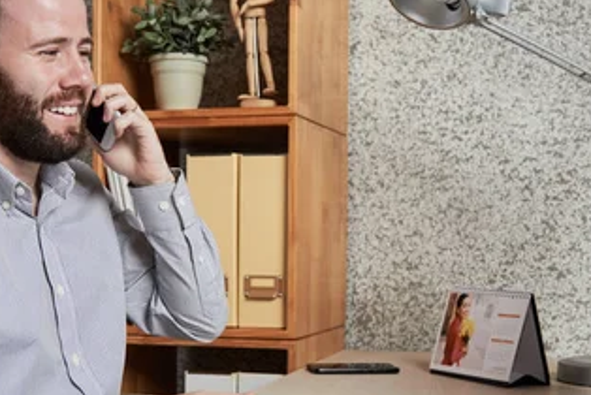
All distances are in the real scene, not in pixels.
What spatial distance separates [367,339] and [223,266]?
0.37 m

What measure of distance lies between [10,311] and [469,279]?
96 cm

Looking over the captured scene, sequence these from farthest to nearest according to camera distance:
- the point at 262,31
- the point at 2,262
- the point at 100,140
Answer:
the point at 262,31 > the point at 100,140 > the point at 2,262

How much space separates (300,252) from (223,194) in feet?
0.61

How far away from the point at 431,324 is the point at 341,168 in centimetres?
35

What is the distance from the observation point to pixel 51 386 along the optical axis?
4.23 feet

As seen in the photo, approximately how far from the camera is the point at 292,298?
1688 millimetres

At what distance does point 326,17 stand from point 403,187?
36 centimetres

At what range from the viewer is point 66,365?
1.30 meters

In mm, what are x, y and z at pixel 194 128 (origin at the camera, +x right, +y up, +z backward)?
(-183, 124, -1784)

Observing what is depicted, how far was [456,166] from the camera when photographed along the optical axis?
1893mm

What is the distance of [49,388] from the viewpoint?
1286mm

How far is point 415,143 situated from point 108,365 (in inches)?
31.5

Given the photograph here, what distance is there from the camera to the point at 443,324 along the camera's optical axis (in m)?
1.63

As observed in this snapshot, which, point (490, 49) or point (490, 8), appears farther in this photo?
point (490, 49)

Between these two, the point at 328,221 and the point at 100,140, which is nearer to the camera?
the point at 100,140

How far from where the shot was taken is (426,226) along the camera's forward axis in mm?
1909

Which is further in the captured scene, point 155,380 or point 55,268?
point 155,380

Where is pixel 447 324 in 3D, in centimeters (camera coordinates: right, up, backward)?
(25, -21, -162)

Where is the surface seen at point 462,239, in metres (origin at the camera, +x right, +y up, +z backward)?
(0.32, -0.08, -1.89)

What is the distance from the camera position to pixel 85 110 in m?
1.47

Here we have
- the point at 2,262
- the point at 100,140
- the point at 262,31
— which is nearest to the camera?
the point at 2,262

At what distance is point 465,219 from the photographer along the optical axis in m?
1.89
